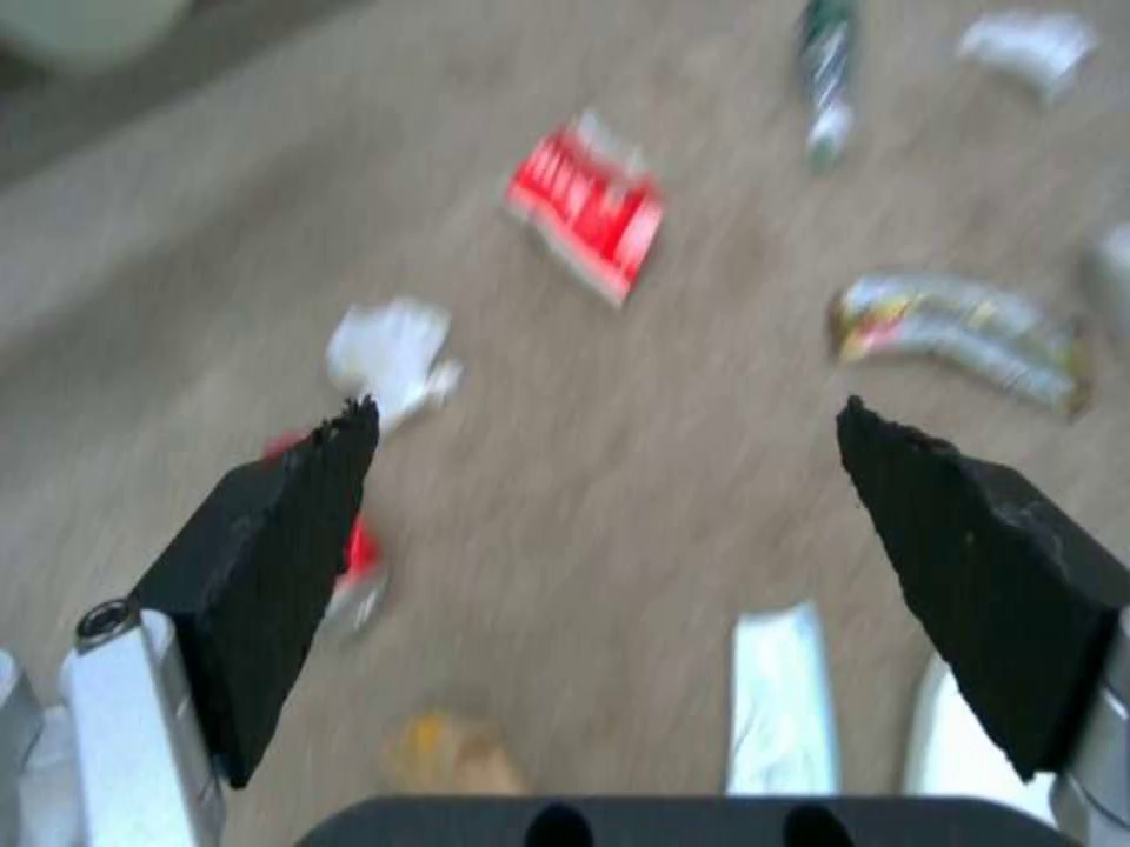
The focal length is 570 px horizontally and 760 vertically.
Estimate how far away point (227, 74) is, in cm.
64.4
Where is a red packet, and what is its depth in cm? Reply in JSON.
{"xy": [585, 206], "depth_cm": 51.0}
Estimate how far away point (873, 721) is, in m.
0.349
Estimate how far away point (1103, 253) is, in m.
0.474
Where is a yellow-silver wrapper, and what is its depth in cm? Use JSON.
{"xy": [958, 340], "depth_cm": 45.1}
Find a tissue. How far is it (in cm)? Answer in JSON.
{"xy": [387, 354], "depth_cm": 46.9}
